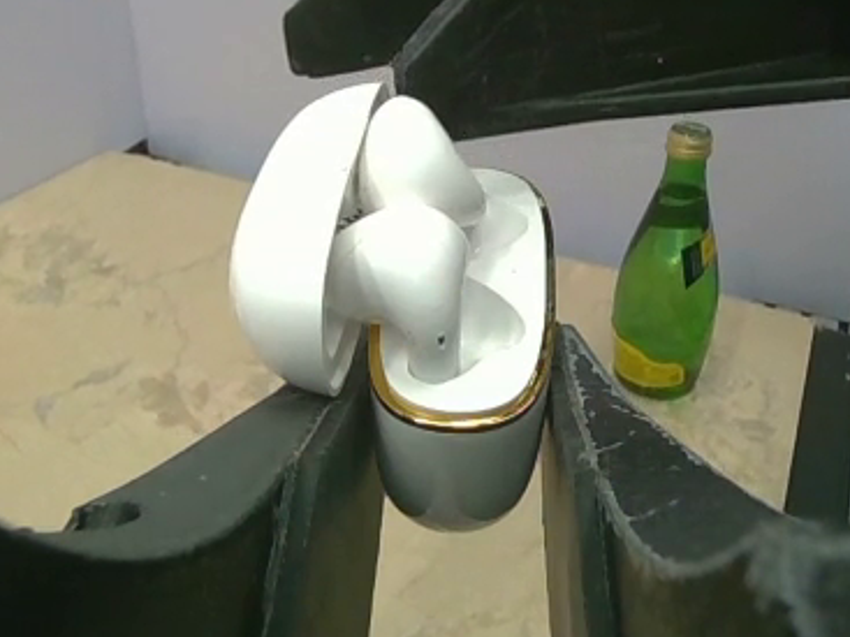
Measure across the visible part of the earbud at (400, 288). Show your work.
Actual span ~ 1.5 cm
Endpoints: (327, 283), (461, 293)
Span in pixels = sqrt((461 - 327)**2 + (293 - 283)**2) = 134 px
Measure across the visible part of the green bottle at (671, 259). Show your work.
Actual span ~ 5.7 cm
Endpoints: (627, 253), (717, 266)
Span in pixels = sqrt((717 - 627)**2 + (266 - 253)**2) = 91 px
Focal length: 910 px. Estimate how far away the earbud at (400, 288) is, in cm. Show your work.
Distance = focal length * actual span / span in pixels = 910 * 1.5 / 134 = 10.2 cm
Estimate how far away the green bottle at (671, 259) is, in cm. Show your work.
Distance = focal length * actual span / span in pixels = 910 * 5.7 / 91 = 57.0 cm
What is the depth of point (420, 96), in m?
0.127
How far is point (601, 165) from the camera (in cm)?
77.7
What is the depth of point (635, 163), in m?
0.763
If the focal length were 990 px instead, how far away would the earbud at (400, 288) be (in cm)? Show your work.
Distance = focal length * actual span / span in pixels = 990 * 1.5 / 134 = 11.1 cm
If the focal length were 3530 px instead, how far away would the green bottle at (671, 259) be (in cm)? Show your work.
Distance = focal length * actual span / span in pixels = 3530 * 5.7 / 91 = 221.1 cm
